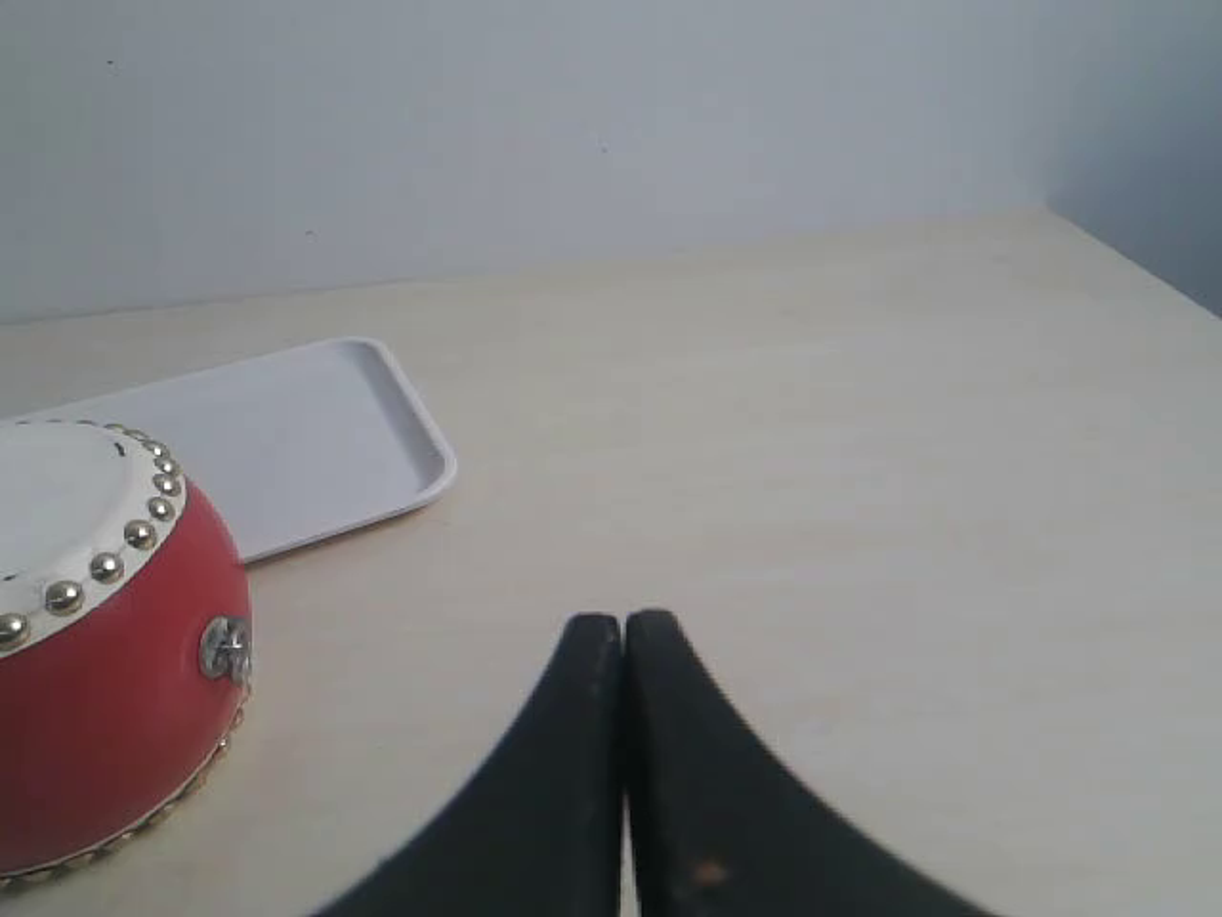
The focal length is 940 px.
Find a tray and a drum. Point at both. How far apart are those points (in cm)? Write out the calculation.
Tray: at (289, 449), depth: about 49.8 cm
Drum: at (105, 652), depth: about 27.0 cm
Offset in the image plane: about 5.7 cm
Depth offset = 49.8 - 27.0 = 22.8 cm
Total distance = sqrt(offset in the image plane^2 + depth offset^2) = sqrt(5.7^2 + 22.8^2) = 23.5 cm
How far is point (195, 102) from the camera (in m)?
0.589
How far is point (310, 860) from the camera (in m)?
0.302
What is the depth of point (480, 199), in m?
0.651
